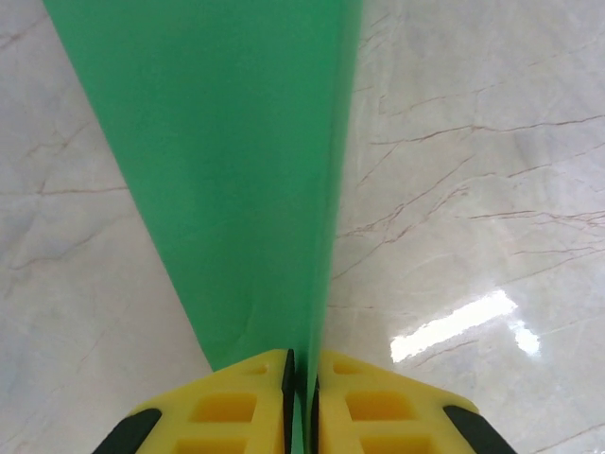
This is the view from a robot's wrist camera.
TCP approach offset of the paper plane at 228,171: 2.4 cm.
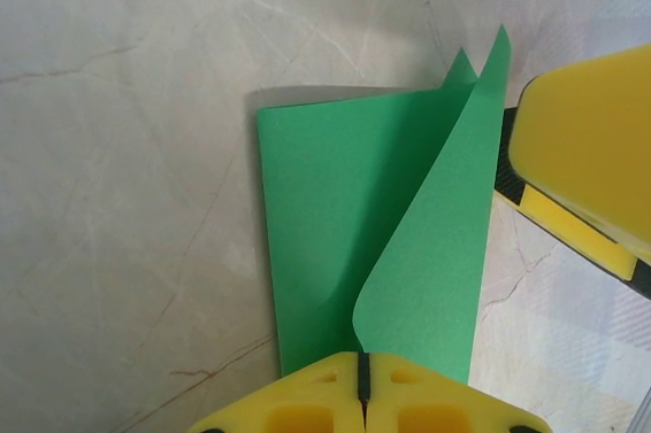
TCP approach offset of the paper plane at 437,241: 2.4 cm.
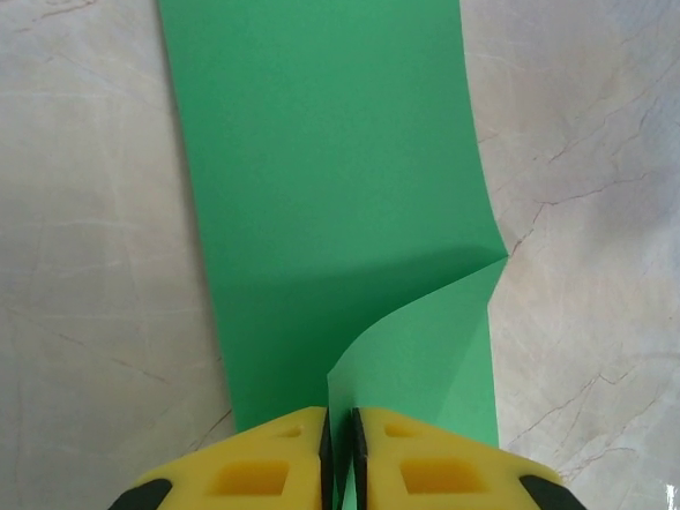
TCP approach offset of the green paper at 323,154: 4.7 cm.
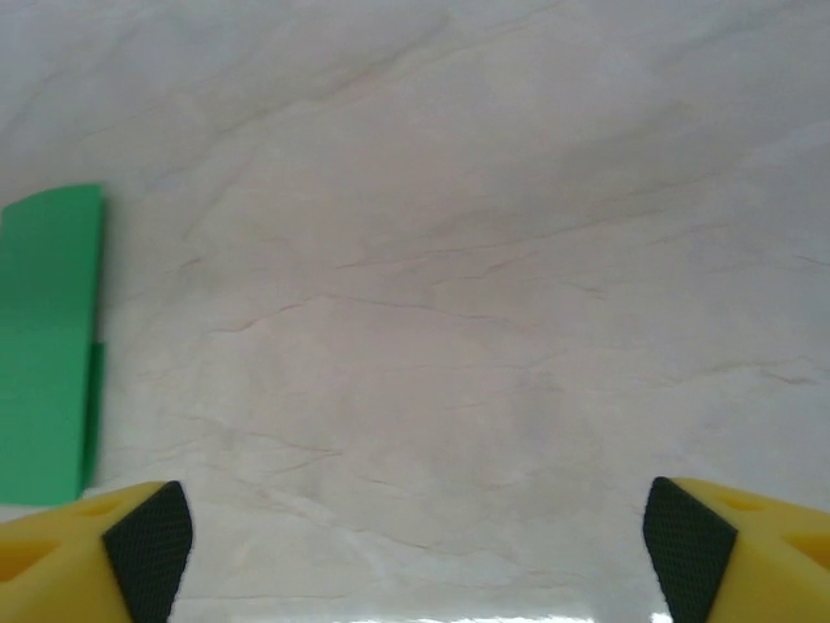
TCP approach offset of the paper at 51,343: 20.5 cm.
